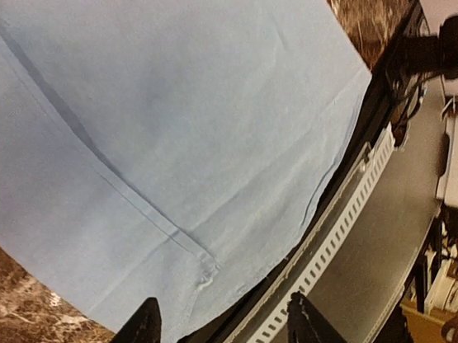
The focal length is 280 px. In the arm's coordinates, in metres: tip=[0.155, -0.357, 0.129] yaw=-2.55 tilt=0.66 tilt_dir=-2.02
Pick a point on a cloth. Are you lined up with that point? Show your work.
Cloth: at (161, 109)
Where the gripper would land if lowered straight down: (137, 229)
Gap right in the picture ≈ 0.020 m
Gap up in the picture ≈ 0.078 m
Picture right, in the arm's axes = (cos(yaw), sin(yaw)) = (cos(-2.55), sin(-2.55)) = (-0.830, -0.558)
Picture up, in the arm's axes = (-sin(yaw), cos(yaw)) = (0.558, -0.830)
Move = gap right × picture right + gap up × picture up = 0.020 × (-0.830, -0.558) + 0.078 × (0.558, -0.830) = (0.027, -0.076) m
New position = tip + move = (0.155, -0.357) + (0.027, -0.076) = (0.182, -0.433) m
Distance to move = √(0.027² + (-0.076)²) = 0.081 m
Lined up (within 0.02 m)? 0.081 ≥ 0.02, so no
